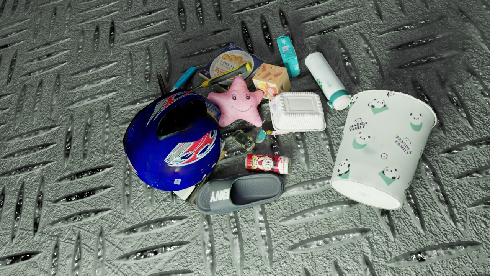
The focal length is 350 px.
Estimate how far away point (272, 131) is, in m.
1.12
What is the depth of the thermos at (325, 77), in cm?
117.1
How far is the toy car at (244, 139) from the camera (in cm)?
115.0
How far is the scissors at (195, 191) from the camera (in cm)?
111.3
